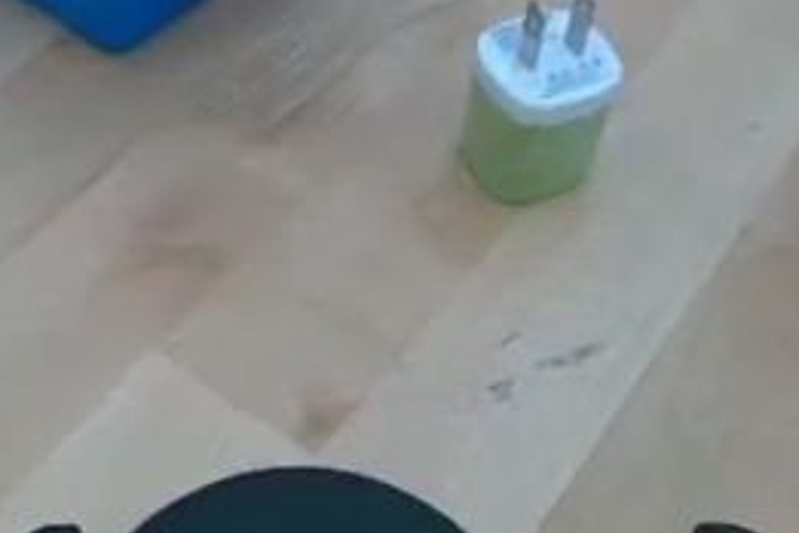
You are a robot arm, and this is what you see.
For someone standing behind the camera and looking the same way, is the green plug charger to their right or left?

Right.

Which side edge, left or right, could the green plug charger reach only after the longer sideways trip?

Left.

